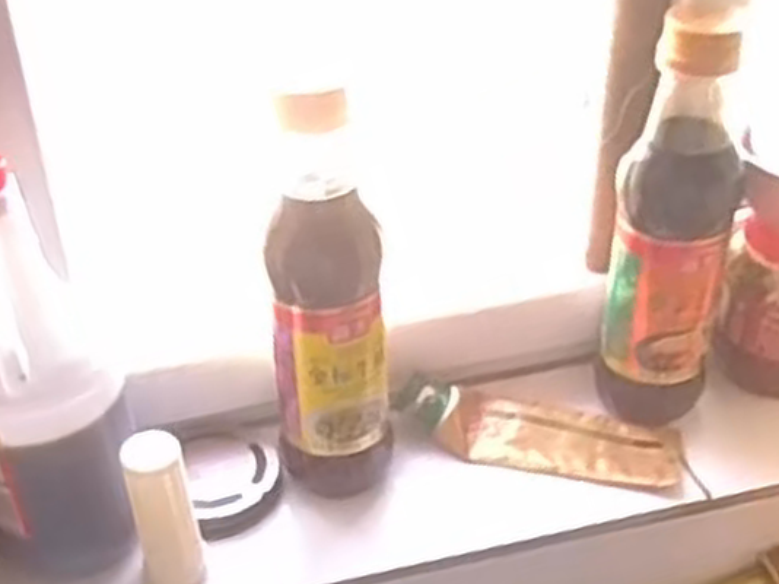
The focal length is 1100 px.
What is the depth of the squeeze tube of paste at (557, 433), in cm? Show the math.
Endpoints: (393, 405), (684, 464)
Real span ≈ 17.6 cm
Span in pixels = sqrt((684 - 393)^2 + (464 - 405)^2) = 297 px
Depth = focal length * real span / span in pixels = 1100 * 17.6 / 297 = 65.2 cm
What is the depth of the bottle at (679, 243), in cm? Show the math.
Endpoints: (697, 12), (654, 427)
Real span ≈ 23.2 cm
Span in pixels = sqrt((697 - 654)^2 + (427 - 12)^2) = 417 px
Depth = focal length * real span / span in pixels = 1100 * 23.2 / 417 = 61.2 cm
